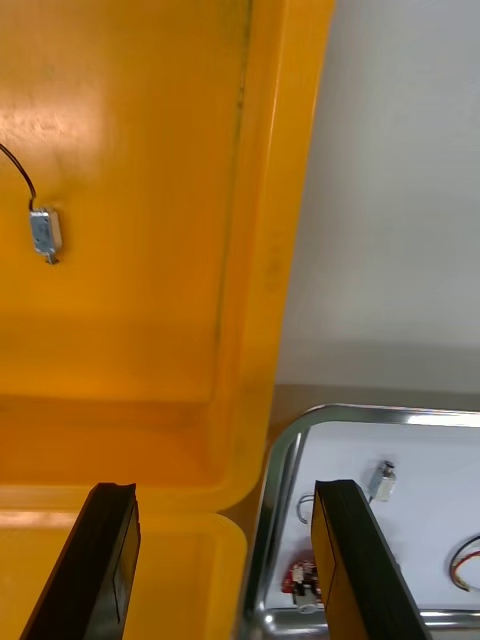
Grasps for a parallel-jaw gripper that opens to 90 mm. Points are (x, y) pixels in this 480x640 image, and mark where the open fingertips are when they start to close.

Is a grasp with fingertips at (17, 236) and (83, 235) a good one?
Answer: Yes

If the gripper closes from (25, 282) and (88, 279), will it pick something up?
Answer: No

